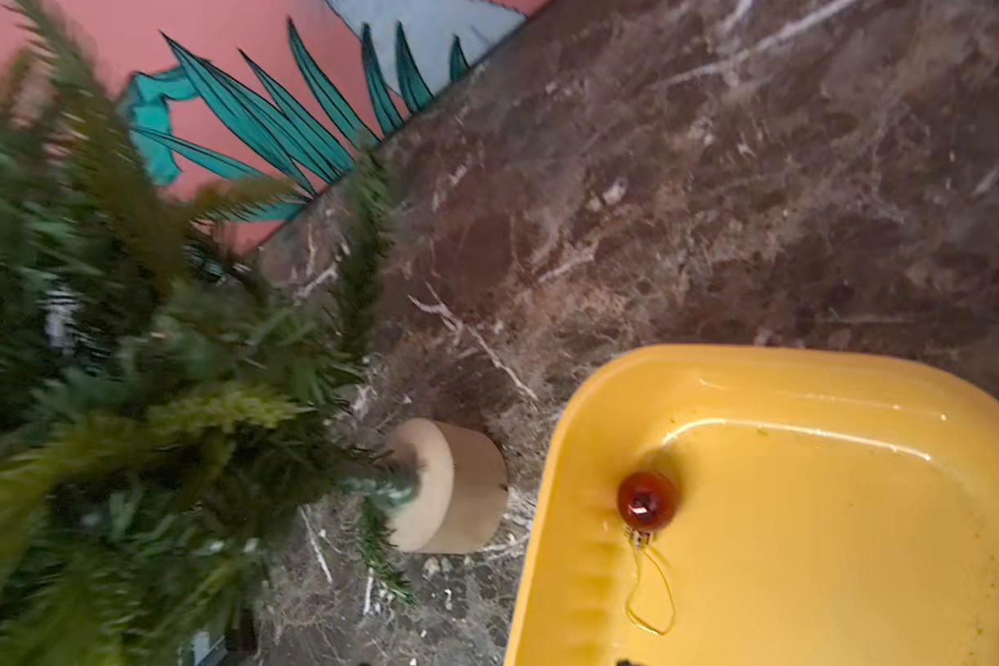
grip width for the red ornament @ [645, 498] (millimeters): 27
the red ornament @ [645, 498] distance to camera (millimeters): 256
